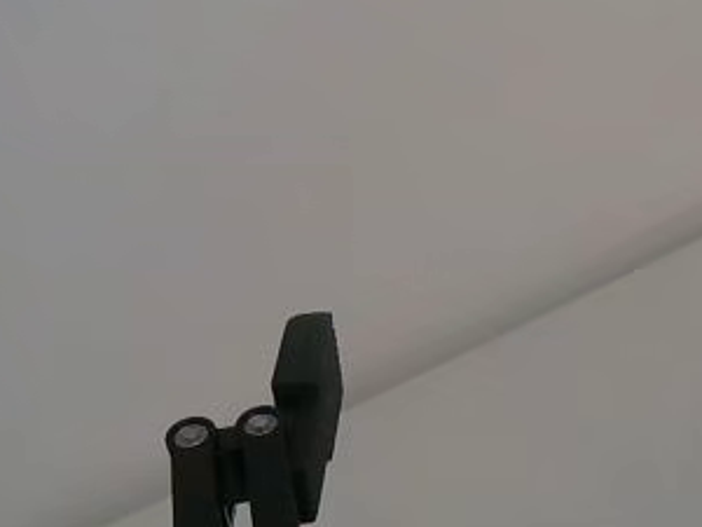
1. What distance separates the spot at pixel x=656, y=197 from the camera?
0.426 m, roughly.
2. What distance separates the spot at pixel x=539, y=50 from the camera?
0.370 m, roughly.
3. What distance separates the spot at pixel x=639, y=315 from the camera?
0.403 m, roughly.
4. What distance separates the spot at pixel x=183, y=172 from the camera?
0.364 m, roughly.
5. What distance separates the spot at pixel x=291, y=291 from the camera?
0.398 m, roughly.
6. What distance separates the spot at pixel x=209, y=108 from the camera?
0.355 m, roughly.
